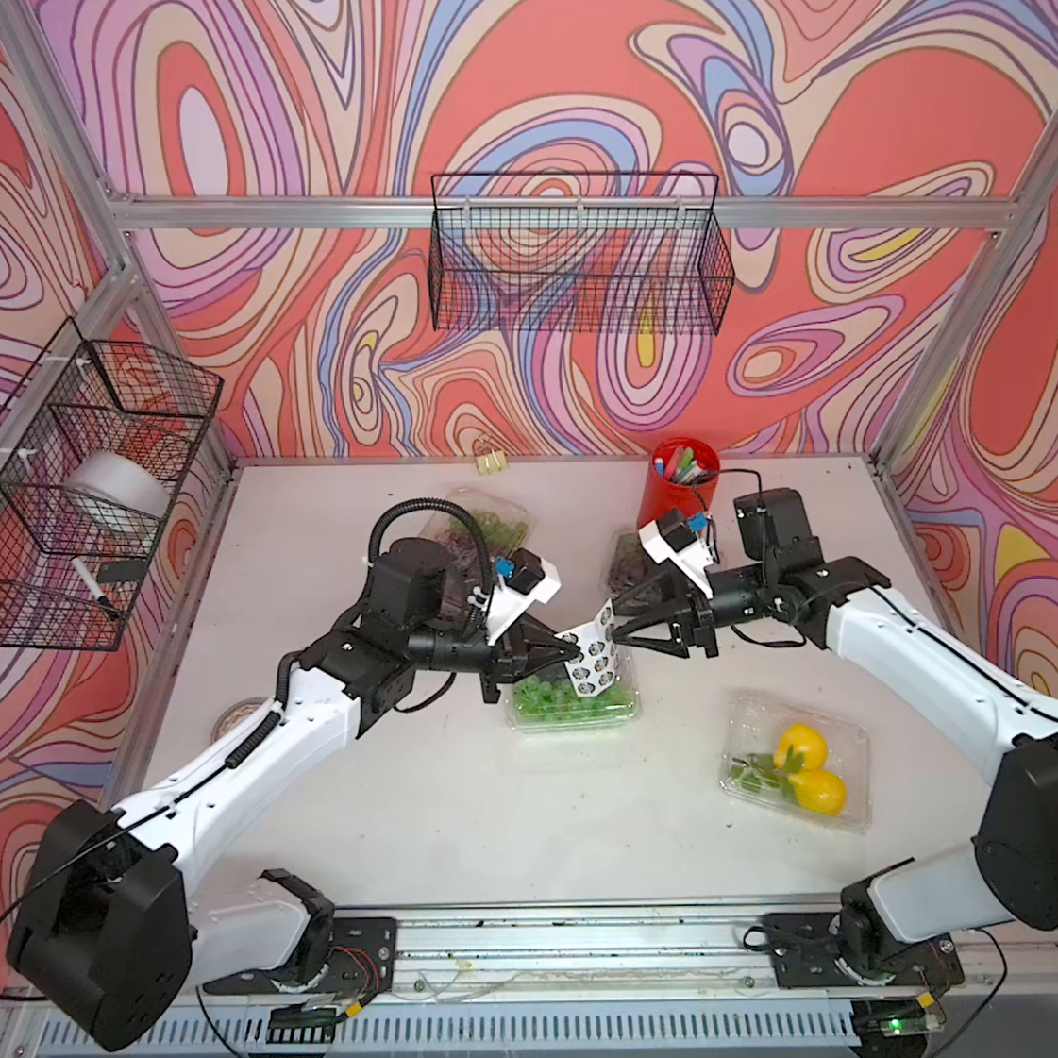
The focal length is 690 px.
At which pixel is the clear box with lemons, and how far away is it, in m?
(773, 758), 0.851 m
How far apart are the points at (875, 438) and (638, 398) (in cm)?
44.3
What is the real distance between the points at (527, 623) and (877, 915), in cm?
42.7
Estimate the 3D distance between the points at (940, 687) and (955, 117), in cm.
74.3
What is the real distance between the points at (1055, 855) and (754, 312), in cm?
80.4
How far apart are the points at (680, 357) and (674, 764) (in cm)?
62.5
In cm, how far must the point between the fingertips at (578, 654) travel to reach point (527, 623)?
7.1
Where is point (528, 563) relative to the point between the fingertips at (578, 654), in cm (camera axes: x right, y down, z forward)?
-5.2, -9.9, -9.0
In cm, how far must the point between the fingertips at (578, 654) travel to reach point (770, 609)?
19.5
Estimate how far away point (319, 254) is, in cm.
97.5
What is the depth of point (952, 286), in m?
1.014
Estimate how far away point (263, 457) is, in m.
1.262
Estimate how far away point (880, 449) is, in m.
1.244
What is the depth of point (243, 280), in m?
0.996
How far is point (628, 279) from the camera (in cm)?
101.8
